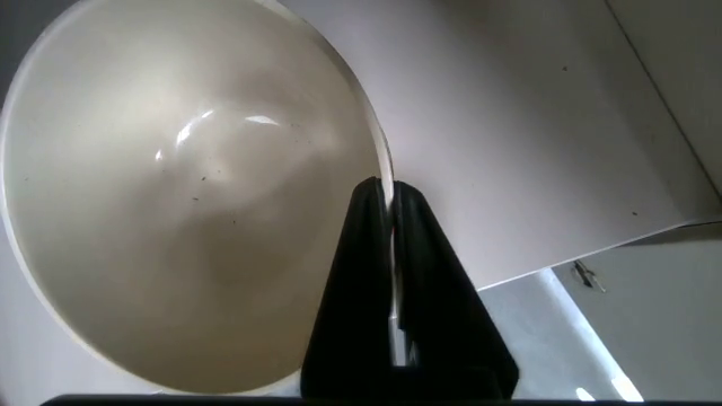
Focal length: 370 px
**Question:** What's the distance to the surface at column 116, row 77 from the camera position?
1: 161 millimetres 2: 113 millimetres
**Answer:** 1

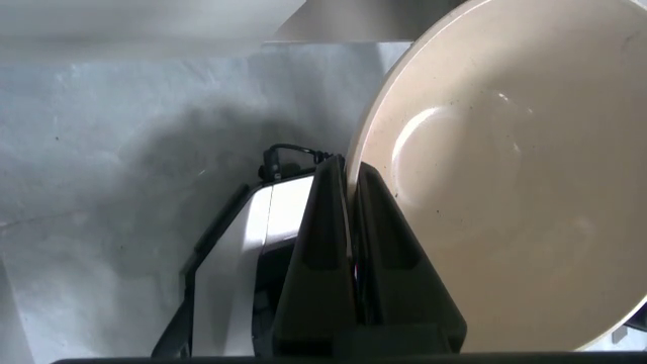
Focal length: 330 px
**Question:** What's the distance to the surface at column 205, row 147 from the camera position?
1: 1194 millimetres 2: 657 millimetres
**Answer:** 2

